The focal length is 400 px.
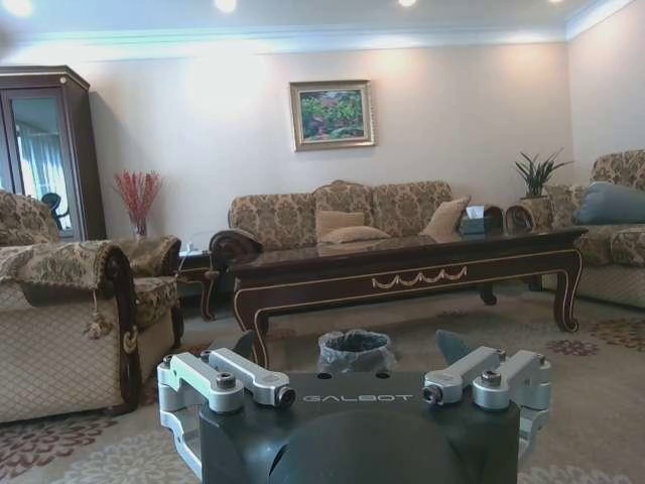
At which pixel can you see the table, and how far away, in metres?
[404,263], 1.789 metres

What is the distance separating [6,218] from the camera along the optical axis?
1.835 m

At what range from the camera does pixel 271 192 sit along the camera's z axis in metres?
3.811

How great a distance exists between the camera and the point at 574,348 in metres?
1.727

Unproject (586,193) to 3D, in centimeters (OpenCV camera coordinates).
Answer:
(168.7, -35.0, 254.1)

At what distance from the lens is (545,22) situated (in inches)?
162.72

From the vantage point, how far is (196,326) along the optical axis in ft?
9.412

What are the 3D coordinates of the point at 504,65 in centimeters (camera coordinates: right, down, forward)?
(187.6, -190.2, 410.9)

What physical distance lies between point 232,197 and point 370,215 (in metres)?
1.312

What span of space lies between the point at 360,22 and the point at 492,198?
2190mm

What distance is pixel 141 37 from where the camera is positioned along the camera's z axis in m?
3.574

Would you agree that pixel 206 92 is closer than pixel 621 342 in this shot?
No

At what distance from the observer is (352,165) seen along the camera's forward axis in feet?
12.840

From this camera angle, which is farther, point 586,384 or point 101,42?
point 101,42

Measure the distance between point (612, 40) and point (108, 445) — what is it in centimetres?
490.8

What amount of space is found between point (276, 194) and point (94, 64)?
2.024m

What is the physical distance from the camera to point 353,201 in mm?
3637

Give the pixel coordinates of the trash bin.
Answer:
(356, 350)

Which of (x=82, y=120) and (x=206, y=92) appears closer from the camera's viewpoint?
(x=82, y=120)
